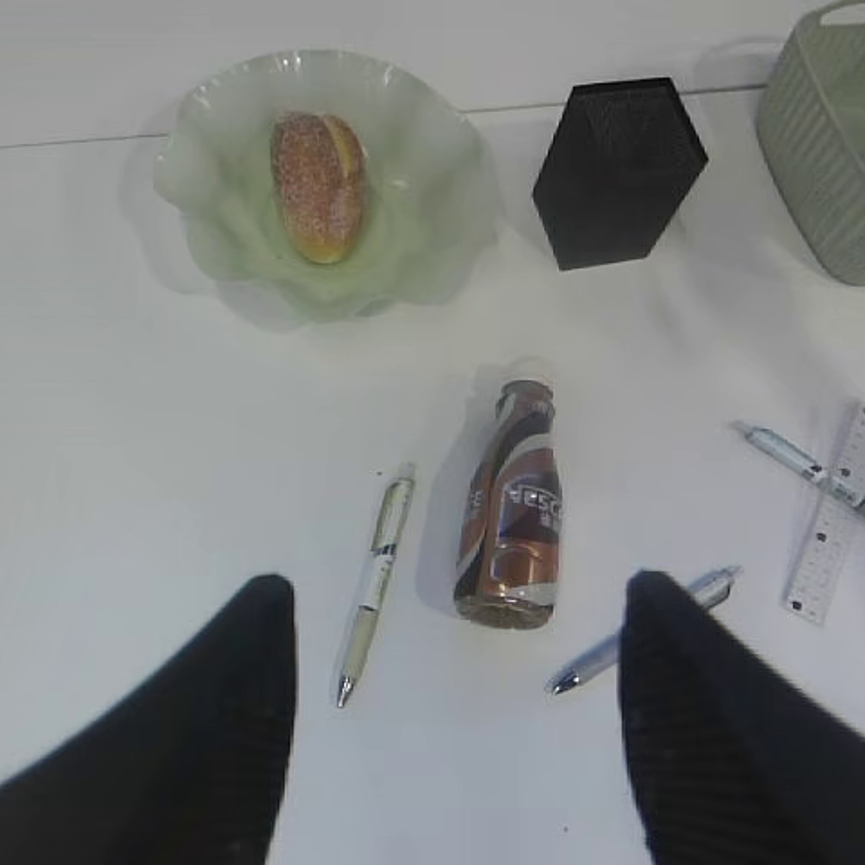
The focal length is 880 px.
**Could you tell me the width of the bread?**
58mm.

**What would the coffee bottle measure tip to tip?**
150mm.

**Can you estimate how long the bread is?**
96mm.

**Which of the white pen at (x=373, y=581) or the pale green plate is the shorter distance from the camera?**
The white pen.

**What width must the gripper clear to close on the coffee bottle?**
54mm.

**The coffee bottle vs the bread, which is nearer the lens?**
The coffee bottle.

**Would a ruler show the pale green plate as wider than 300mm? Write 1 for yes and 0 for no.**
0

